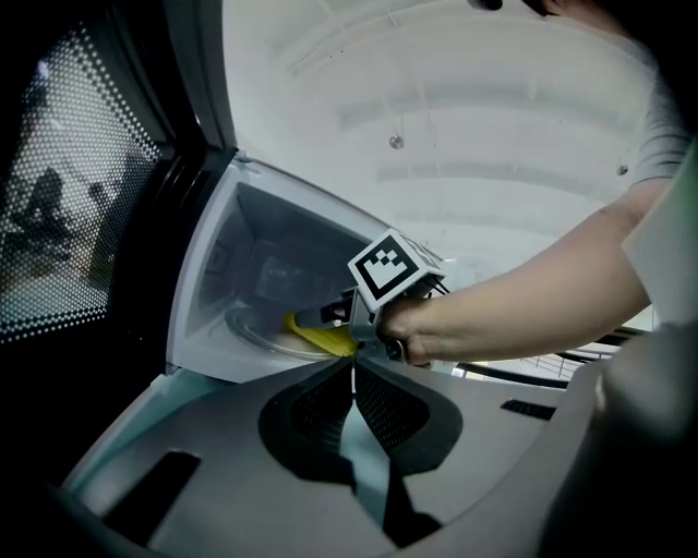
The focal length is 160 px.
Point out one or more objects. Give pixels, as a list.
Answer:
- glass turntable [256, 340]

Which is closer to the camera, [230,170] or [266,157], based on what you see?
[230,170]

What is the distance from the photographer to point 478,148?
5.931ft

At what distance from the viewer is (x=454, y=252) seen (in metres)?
4.542

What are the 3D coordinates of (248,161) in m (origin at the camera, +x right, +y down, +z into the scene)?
(-0.105, -0.121, 0.133)

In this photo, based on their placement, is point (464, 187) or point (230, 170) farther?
point (464, 187)

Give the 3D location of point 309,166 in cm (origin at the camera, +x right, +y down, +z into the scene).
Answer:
(-55.2, -151.7, 194.2)

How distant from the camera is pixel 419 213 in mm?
3734

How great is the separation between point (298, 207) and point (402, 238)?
0.374ft

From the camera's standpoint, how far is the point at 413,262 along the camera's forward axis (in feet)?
0.461

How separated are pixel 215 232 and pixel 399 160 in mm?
3447

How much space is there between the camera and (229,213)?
15.5cm

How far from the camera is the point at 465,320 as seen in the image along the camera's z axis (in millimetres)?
124

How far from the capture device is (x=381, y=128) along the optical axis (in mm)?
2044

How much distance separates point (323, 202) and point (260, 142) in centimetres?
199.5

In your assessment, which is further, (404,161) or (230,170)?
(404,161)

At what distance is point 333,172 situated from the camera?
233.6 cm

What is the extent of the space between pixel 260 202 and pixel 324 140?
2642 millimetres
